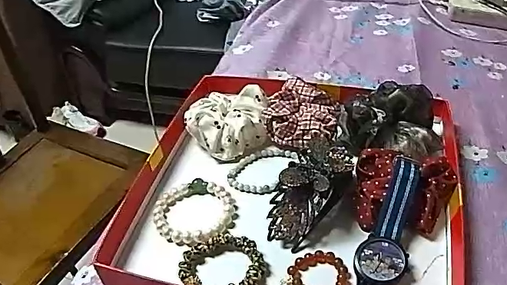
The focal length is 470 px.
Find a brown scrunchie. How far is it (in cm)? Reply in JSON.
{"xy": [299, 116], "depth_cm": 44.0}
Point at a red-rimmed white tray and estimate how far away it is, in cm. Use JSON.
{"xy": [137, 240], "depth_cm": 37.1}
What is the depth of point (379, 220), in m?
0.359
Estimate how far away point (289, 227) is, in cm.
36.0
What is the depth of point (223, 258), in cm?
35.7
